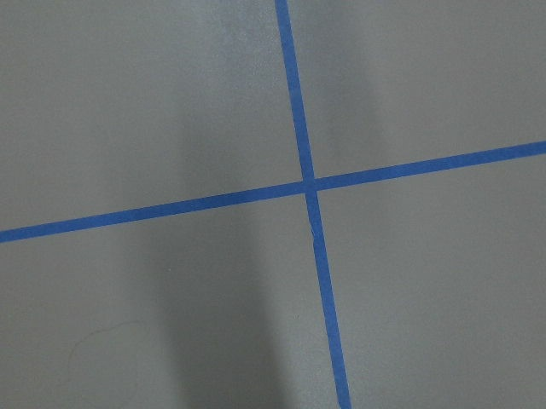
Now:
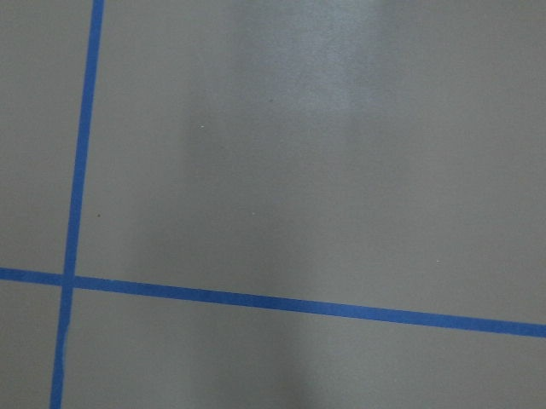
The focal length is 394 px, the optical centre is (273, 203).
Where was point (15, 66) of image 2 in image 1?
out of view
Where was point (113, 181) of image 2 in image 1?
out of view
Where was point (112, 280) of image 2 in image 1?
out of view
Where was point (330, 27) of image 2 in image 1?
out of view
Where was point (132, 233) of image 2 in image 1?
out of view
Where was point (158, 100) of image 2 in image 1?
out of view
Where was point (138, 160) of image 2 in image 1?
out of view
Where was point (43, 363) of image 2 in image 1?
out of view
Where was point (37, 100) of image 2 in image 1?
out of view
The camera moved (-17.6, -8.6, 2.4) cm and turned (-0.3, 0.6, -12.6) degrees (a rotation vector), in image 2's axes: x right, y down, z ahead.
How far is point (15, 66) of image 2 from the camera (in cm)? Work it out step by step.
In image 1: out of view, so can't triangulate
Depth by eye ≈ 34.3 cm
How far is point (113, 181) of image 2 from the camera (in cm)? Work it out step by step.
In image 1: out of view, so can't triangulate
Depth by eye ≈ 33.5 cm
